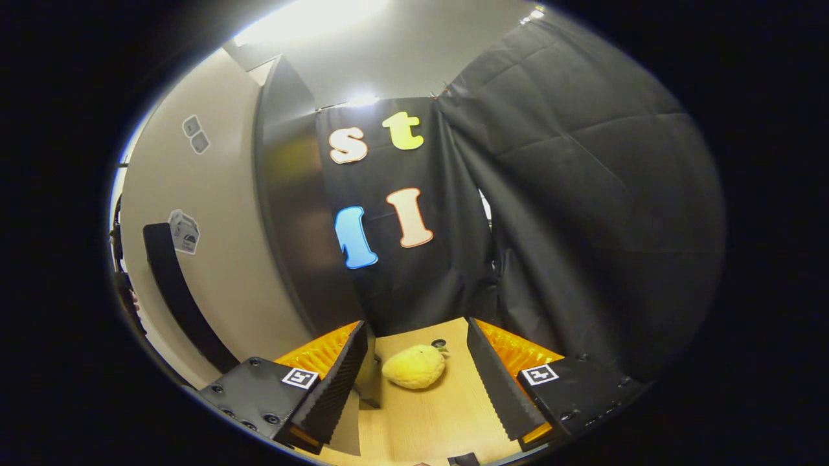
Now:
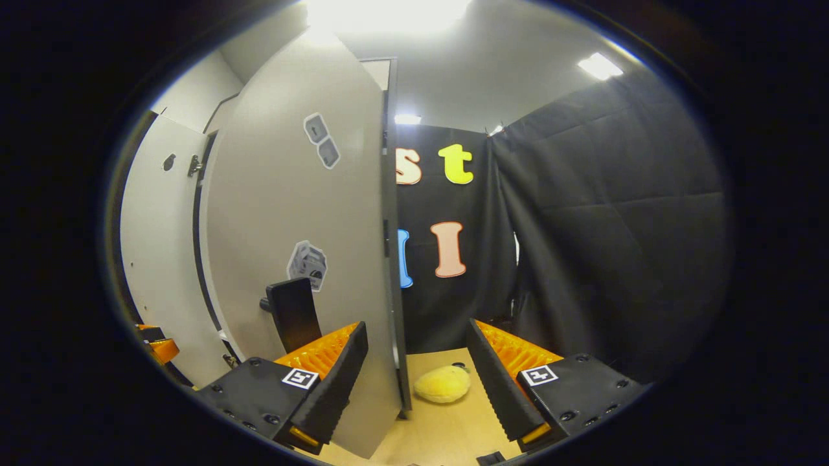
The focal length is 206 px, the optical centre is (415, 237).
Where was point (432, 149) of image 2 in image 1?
[376, 122]
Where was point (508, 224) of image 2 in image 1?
[469, 179]
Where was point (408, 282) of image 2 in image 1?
[372, 258]
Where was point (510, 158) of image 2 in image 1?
[457, 113]
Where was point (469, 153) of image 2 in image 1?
[415, 117]
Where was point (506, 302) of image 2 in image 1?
[485, 264]
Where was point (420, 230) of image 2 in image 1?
[375, 203]
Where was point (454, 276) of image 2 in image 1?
[422, 244]
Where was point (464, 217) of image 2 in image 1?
[420, 181]
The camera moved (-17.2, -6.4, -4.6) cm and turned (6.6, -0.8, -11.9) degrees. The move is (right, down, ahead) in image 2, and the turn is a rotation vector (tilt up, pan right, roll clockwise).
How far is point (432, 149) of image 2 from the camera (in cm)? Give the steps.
Same point in image 1: (376, 122)
Lens distortion: too large to triangulate
Estimated depth ≈ 111.8 cm
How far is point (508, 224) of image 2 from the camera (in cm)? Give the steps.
Same point in image 1: (469, 179)
Lens distortion: too large to triangulate
Estimated depth ≈ 102.7 cm
